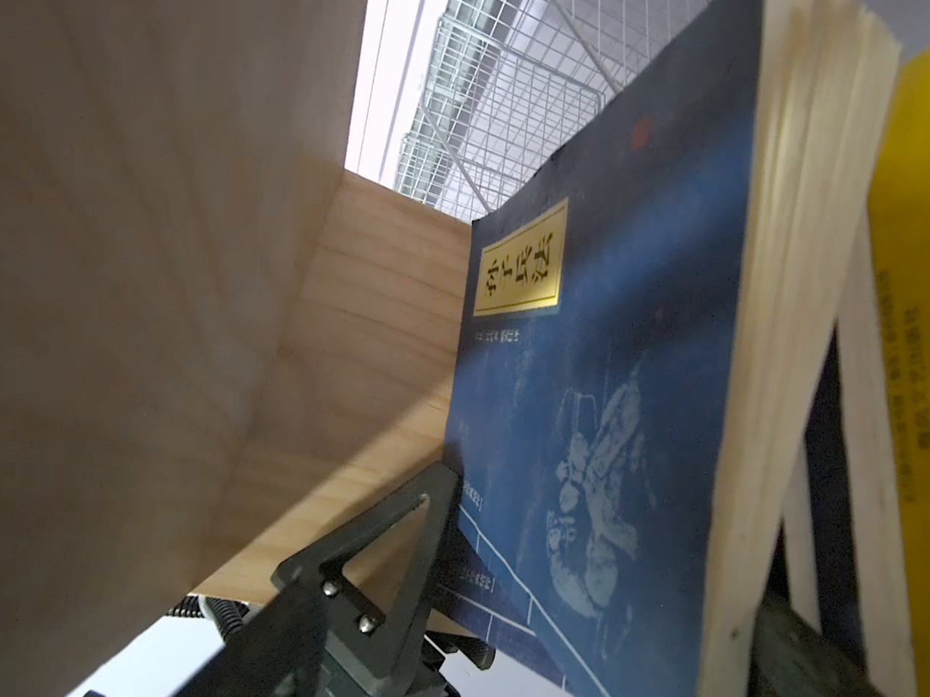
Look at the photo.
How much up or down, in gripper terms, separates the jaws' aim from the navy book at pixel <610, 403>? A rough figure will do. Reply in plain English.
Should be 3 cm up.

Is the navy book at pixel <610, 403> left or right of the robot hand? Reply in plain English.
Hmm, right.

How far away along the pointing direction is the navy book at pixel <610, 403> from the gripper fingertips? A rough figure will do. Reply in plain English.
4 cm from the fingertips.

